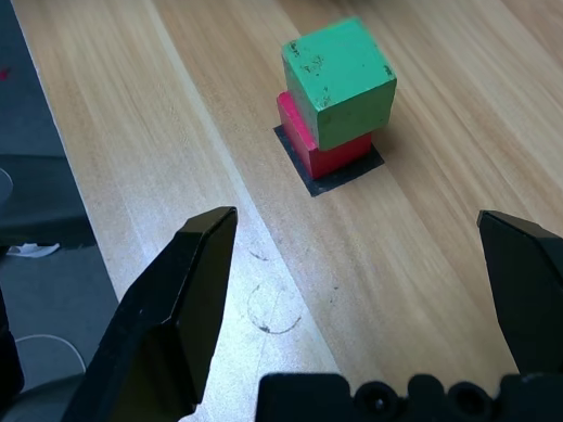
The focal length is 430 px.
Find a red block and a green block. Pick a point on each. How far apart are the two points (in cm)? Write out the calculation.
Red block: pixel (319, 162), depth ≈ 23.6 cm
Green block: pixel (341, 80), depth ≈ 19.2 cm
Difference in the image plane ≈ 3.4 cm
Depth difference = 23.6 - 19.2 = 4.4 cm
Total distance = √(difference in the image plane² + depth difference²) = √(3.4² + 4.4²) = 5.6 cm
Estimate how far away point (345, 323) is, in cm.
22.5
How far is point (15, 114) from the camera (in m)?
1.09
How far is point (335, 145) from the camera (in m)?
0.22
